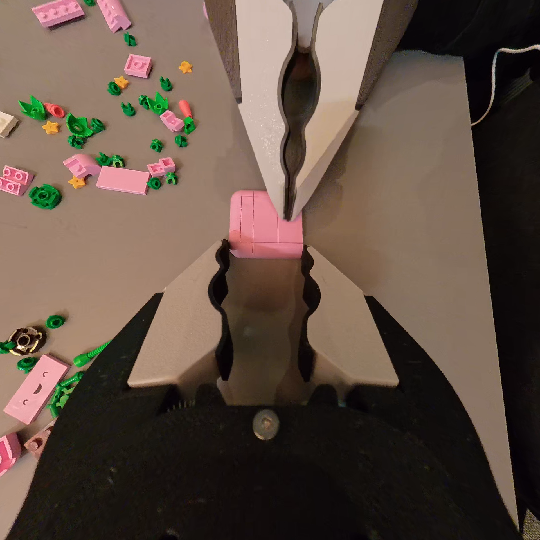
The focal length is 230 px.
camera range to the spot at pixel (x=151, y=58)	17.4 cm.
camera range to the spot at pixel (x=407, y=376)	6.4 cm.
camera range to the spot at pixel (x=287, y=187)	13.0 cm.
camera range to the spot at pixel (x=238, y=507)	3.9 cm.
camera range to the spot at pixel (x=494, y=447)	13.7 cm.
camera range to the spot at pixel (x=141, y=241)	14.9 cm.
